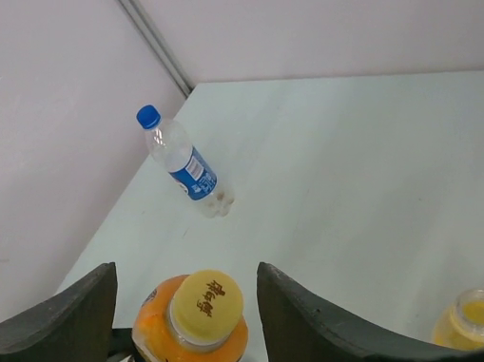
If the gripper were lined up over the yellow cap at (206, 308) but meant to reach the yellow bottle at (462, 328), which way should it shift in the image, left or right?
=> Right.
Seen from the camera, does reaching the yellow cap at (206, 308) from its left put the hand between the yellow bottle at (462, 328) and the yellow cap at (206, 308)?
=> No.
In a camera frame with z pointing forward, is the z-offset from the yellow cap at (206, 308) to the blue cap at (149, 118) negative or positive?
=> Positive.
If y increases upward from the bottom of the image, is the y of the blue cap at (149, 118) minus the y of the yellow cap at (206, 308) positive or negative?
=> Positive.
Towing the yellow bottle at (462, 328) and the blue cap at (149, 118) away from the lens together, is the yellow bottle at (462, 328) the trailing one?
=> Yes.
